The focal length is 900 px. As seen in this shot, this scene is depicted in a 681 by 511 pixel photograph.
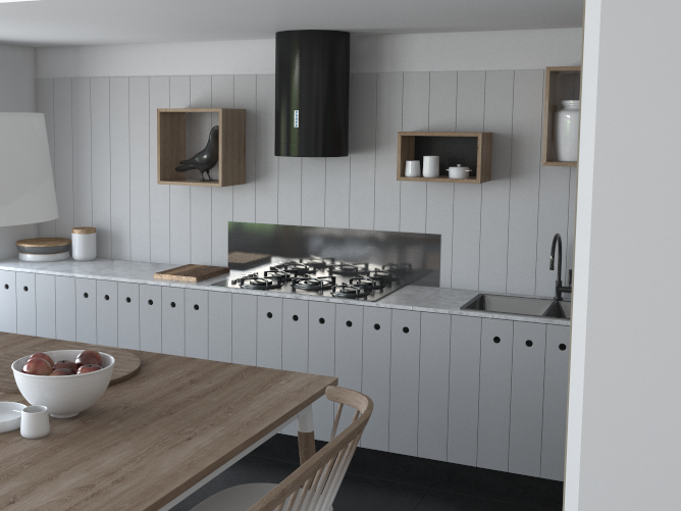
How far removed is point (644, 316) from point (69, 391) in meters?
1.95

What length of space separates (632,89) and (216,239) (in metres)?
4.60

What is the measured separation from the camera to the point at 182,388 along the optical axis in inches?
122

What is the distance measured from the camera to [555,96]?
15.2 ft

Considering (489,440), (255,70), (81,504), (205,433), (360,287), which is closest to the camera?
(81,504)

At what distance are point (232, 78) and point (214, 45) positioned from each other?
0.24m

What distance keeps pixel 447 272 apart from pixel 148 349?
5.79 feet

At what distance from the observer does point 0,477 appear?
7.54 feet

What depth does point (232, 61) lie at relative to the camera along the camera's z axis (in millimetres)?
5386

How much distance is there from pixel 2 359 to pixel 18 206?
4.17 feet

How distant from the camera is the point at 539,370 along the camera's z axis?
14.3ft

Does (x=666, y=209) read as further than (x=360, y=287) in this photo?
No

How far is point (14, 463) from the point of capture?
2396 mm

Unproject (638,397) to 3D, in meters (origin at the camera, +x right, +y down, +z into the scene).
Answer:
(0.37, 0.18, 1.16)

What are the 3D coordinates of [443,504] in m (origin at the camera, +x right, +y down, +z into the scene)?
(0.49, 1.18, 4.38)

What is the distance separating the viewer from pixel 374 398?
15.4 feet

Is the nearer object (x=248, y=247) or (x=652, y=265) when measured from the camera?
(x=652, y=265)

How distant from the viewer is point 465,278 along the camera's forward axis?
5.02m

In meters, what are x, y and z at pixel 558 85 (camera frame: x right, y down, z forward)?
(1.12, -0.88, 4.69)

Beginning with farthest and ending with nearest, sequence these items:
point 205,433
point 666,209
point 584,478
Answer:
point 205,433 > point 584,478 > point 666,209

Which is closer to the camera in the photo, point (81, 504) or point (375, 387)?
point (81, 504)

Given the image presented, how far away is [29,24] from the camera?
4.50 meters

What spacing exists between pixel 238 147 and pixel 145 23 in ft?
3.56
